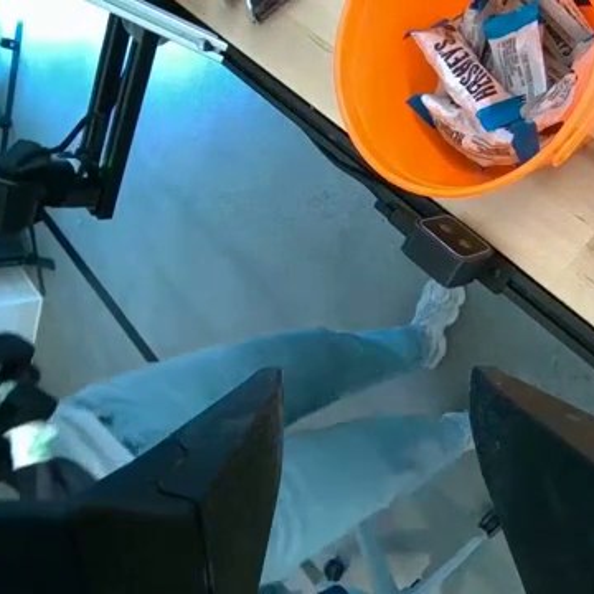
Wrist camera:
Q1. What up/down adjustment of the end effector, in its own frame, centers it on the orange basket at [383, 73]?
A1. up by 6.9 centimeters

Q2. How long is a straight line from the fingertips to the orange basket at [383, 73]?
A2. 27.2 centimeters

